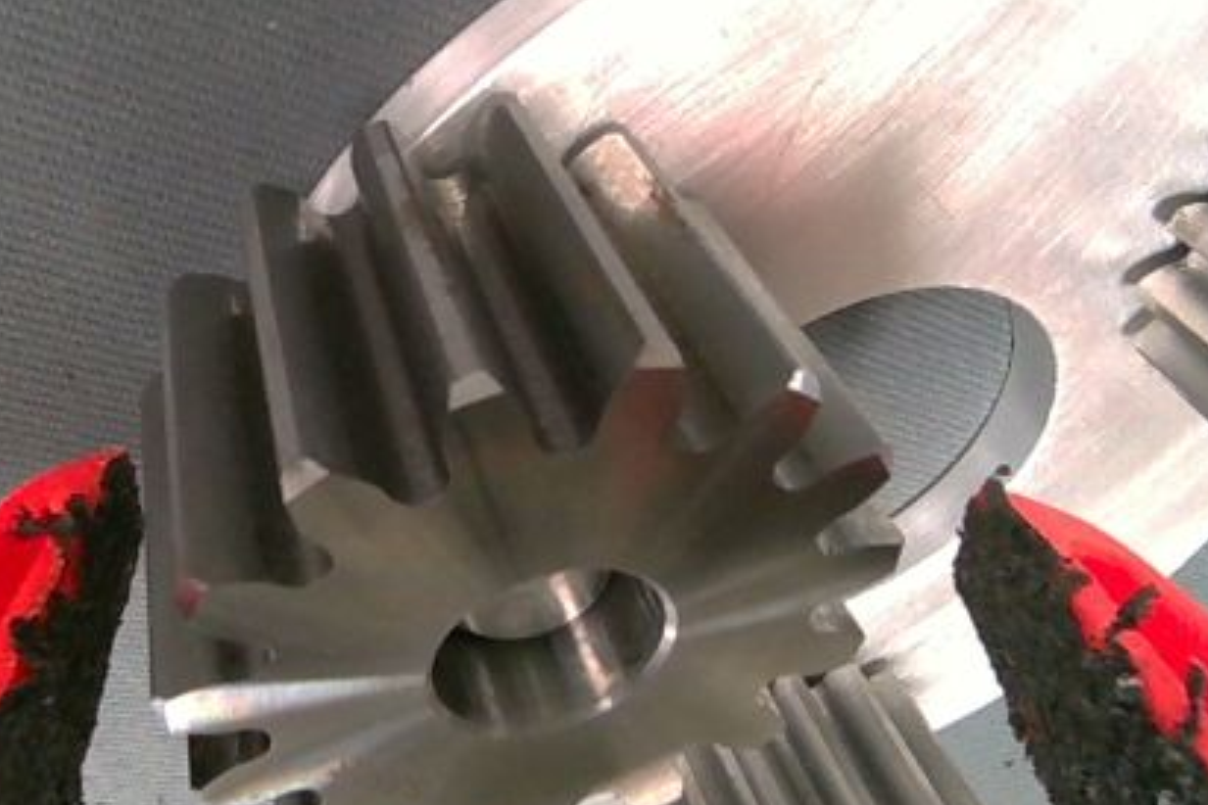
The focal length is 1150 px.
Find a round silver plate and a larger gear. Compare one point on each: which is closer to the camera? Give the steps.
Round silver plate: pixel (936, 51), depth ≈ 9.2 cm
Larger gear: pixel (512, 483), depth ≈ 6.3 cm
Depths: 6.3 < 9.2
Closer to the camera: larger gear
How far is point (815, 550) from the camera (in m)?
0.07
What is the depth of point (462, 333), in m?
0.06
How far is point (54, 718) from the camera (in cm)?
7.9
